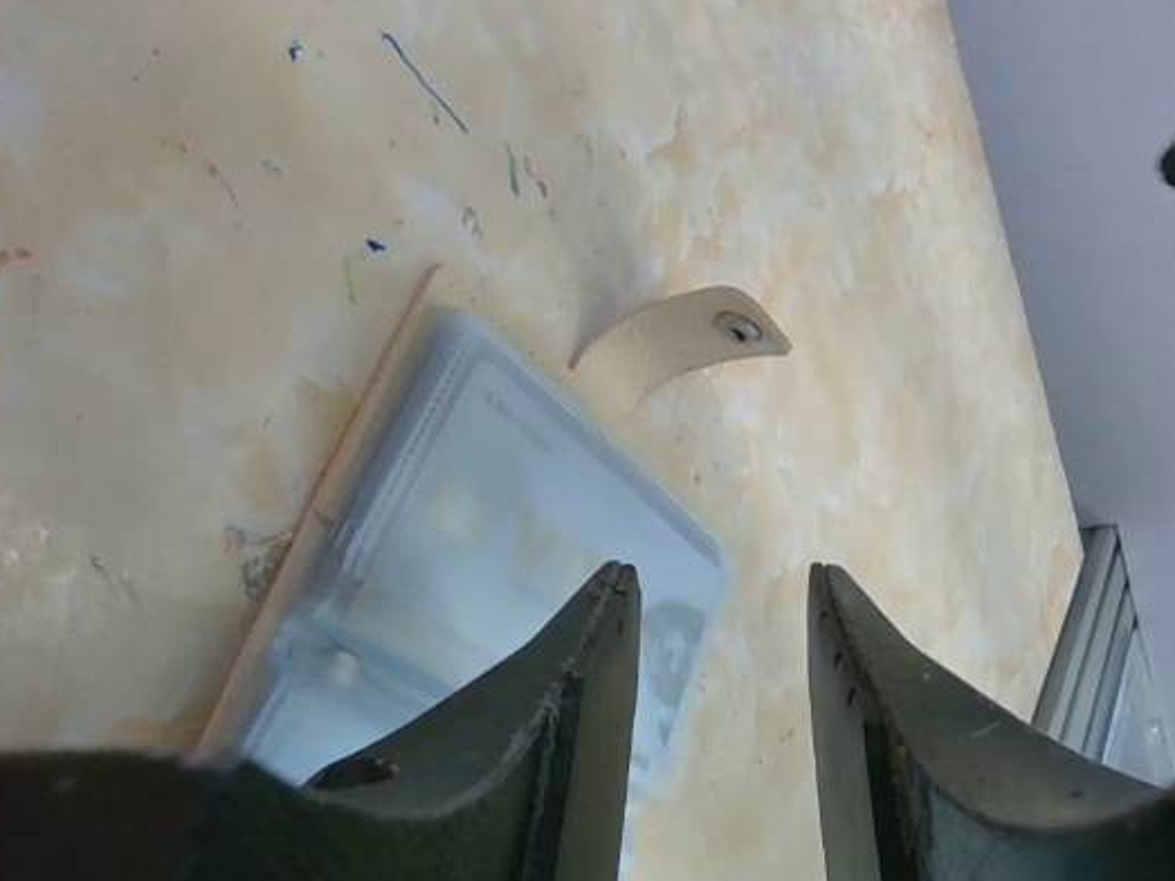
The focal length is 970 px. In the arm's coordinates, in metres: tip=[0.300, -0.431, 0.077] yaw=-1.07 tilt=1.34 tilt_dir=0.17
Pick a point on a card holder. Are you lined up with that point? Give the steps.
Card holder: at (475, 504)
Spot straight below the gripper: (497, 612)
Offset right in the image ≈ -0.008 m
Offset up in the image ≈ 0.018 m
Image right, in the arm's axes = (cos(yaw), sin(yaw)) = (cos(-1.07), sin(-1.07)) = (0.480, -0.877)
Image up, in the arm's axes = (-sin(yaw), cos(yaw)) = (0.877, 0.480)
Move = offset right × image right + offset up × image up = -0.008 × (0.480, -0.877) + 0.018 × (0.877, 0.480) = (0.012, 0.016) m
New position = tip + move = (0.300, -0.431) + (0.012, 0.016) = (0.312, -0.415) m
Distance to move = √(0.012² + 0.016²) = 0.02000 m
Lined up (within 0.02 m)? 0.02000 ≥ 0.02, so no
